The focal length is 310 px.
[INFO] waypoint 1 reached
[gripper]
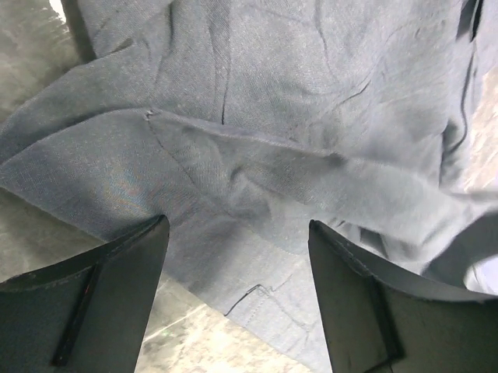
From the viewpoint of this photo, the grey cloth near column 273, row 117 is 15.6 cm away.
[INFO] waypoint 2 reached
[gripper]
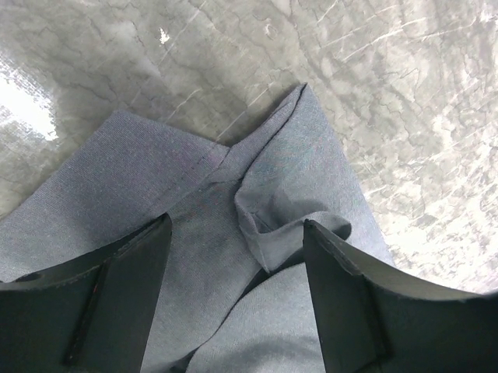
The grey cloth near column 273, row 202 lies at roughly 16.5 cm from the camera.
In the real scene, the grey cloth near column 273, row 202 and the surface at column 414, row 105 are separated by 10.2 cm, point to point.
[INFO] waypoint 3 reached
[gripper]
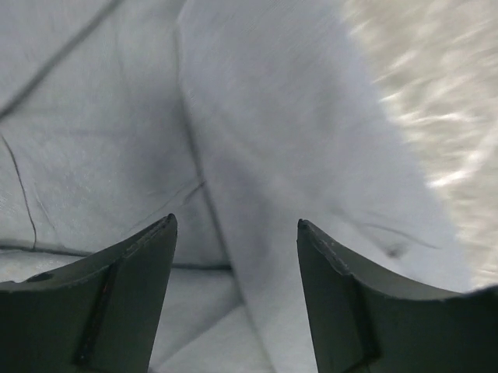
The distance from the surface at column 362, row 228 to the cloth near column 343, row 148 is 7.1 cm.
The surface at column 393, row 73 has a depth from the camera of 20.9 cm.
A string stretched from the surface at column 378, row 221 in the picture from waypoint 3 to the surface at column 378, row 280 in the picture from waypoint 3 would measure 18.5 cm.
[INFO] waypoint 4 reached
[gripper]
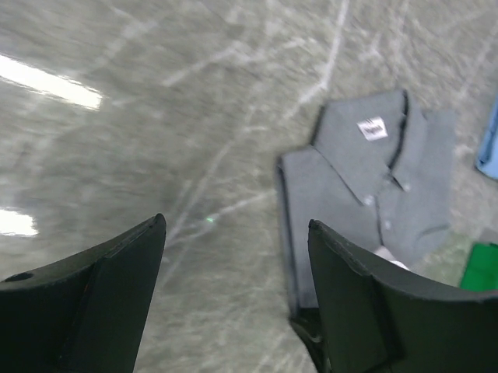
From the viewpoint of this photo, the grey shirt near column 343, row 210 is 34.9 cm away.
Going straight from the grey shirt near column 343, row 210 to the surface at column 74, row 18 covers 30.6 cm.
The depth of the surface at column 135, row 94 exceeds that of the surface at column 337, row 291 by 14.4 cm.
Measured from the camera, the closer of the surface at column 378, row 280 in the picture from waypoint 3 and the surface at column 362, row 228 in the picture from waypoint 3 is the surface at column 378, row 280 in the picture from waypoint 3.
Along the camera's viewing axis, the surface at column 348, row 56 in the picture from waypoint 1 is 15.8 cm out.
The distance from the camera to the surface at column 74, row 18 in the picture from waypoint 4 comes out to 21.6 cm.
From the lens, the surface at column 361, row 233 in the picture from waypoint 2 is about 19.4 cm away.
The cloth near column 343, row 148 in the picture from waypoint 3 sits 21.4 cm from the camera.
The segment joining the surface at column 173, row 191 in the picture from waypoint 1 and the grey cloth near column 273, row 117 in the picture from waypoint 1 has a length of 6.2 cm.
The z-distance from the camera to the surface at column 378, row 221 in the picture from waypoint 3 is 24.6 cm.
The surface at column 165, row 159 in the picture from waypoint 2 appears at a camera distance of 13.5 cm.
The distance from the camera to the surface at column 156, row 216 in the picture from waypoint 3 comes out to 18.4 cm.
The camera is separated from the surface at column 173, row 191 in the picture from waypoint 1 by 14.4 cm.
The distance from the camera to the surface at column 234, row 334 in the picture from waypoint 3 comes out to 23.2 cm.
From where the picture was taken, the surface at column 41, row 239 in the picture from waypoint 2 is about 13.2 cm away.
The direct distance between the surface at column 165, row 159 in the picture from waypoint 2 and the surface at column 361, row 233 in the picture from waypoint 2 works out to 13.1 cm.
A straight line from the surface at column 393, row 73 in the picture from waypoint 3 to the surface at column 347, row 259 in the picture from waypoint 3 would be 16.9 cm long.
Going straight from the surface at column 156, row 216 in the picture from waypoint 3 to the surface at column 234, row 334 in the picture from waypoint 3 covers 11.6 cm.
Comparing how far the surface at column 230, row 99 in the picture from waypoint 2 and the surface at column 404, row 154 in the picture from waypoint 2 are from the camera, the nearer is the surface at column 230, row 99 in the picture from waypoint 2.
